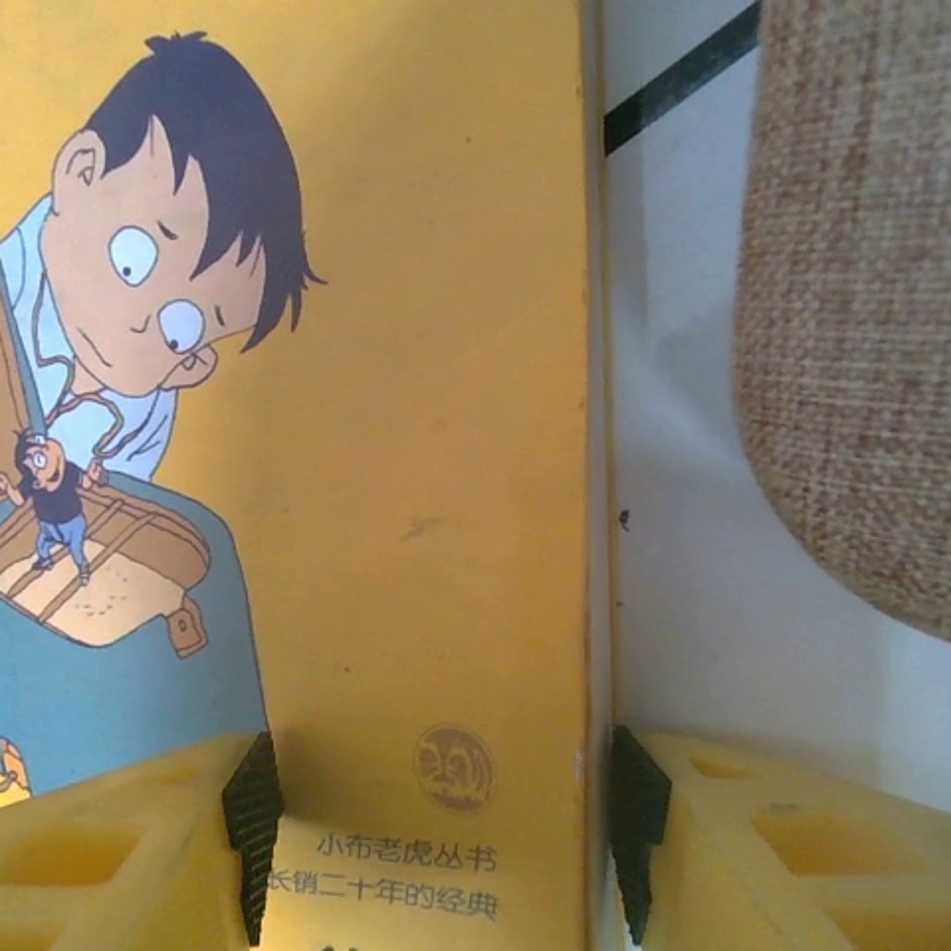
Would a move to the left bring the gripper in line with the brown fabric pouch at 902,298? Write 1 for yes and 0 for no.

0

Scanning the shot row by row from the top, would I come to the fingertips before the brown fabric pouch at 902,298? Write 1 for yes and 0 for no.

0

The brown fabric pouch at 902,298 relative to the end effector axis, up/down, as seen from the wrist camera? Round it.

Up 6 centimeters

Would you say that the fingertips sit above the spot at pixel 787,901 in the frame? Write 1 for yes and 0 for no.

1

